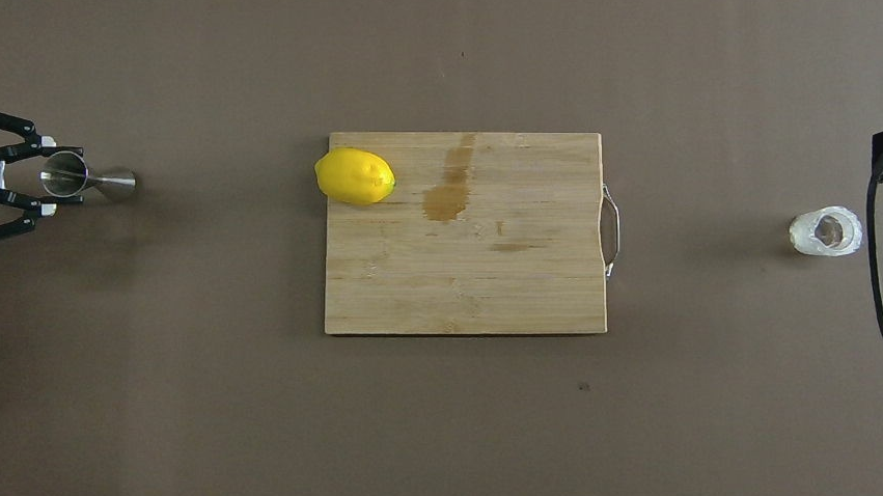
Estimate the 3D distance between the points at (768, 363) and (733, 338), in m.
0.05
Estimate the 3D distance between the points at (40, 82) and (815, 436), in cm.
104.2
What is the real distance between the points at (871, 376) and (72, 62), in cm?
105.4
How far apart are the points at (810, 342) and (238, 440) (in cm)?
69.1
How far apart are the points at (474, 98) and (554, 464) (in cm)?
45.2
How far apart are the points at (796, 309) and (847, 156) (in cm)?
20.6
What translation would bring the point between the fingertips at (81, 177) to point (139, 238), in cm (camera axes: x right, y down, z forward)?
2.2, 7.2, 9.0
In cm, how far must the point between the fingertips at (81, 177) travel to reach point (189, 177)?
13.5
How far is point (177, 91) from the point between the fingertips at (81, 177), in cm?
17.4
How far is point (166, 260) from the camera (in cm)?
85.7
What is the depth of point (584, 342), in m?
0.85
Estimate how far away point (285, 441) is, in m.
0.83
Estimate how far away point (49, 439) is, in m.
0.82
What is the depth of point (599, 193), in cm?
86.4
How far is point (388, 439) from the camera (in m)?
0.84
